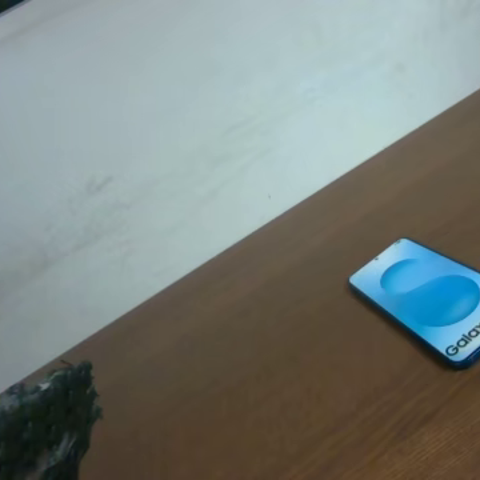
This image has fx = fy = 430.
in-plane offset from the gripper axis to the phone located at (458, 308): 118 mm right, 116 mm down.
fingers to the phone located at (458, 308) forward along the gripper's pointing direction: 199 mm.
